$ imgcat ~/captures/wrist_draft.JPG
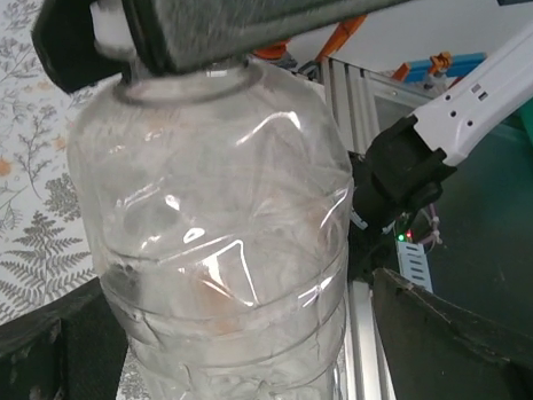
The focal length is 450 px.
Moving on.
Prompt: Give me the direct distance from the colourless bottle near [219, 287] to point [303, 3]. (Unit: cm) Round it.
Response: 5

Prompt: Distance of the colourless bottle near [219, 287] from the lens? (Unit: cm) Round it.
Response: 9

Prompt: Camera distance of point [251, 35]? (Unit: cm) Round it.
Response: 7

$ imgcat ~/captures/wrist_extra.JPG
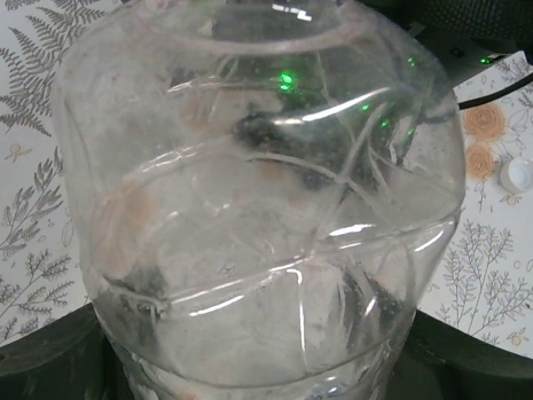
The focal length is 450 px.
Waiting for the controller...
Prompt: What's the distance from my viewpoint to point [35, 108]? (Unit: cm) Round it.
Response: 38

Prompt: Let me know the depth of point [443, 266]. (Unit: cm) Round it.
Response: 38

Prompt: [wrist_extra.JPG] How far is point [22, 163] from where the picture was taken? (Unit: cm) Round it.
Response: 37

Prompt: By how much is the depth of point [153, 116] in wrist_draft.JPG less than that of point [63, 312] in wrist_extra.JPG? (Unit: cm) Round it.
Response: 26

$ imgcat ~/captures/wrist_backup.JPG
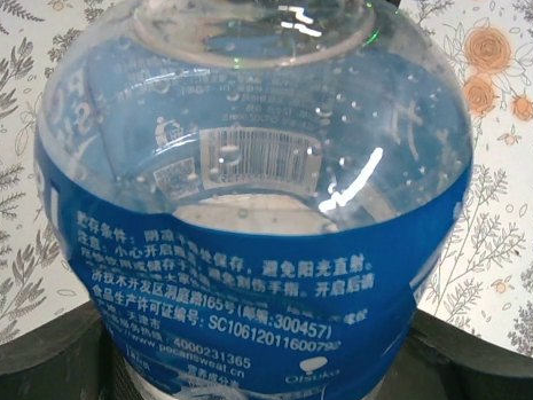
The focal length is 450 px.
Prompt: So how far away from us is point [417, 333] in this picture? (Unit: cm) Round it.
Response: 9

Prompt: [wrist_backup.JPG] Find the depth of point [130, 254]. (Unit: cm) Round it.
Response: 5

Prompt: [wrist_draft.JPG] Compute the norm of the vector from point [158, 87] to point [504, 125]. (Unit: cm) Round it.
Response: 91

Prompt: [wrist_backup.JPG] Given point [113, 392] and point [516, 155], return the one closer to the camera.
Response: point [113, 392]

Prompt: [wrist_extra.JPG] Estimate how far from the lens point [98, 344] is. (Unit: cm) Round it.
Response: 9

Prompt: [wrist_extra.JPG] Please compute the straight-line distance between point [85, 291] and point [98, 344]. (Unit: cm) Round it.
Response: 28

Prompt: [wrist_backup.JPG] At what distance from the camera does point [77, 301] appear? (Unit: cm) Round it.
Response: 31

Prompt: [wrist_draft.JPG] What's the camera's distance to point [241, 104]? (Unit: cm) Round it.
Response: 8

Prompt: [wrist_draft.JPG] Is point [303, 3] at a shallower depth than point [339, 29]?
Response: yep

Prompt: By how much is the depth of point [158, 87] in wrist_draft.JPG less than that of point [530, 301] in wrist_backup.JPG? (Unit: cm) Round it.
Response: 27

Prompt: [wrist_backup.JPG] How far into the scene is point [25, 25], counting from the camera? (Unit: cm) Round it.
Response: 34

